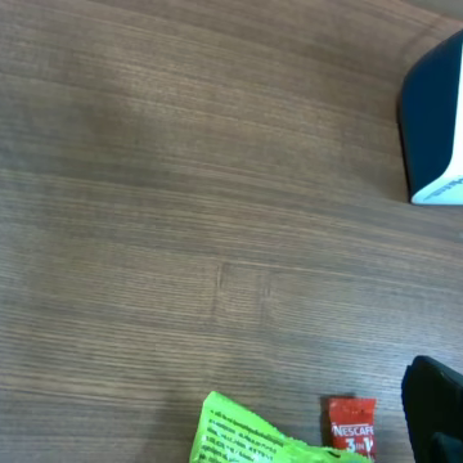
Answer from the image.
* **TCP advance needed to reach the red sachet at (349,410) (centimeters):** 13.4
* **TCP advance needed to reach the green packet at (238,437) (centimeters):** 9.7
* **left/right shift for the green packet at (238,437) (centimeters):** 2.4 right
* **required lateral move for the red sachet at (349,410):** right
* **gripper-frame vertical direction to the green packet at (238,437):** down
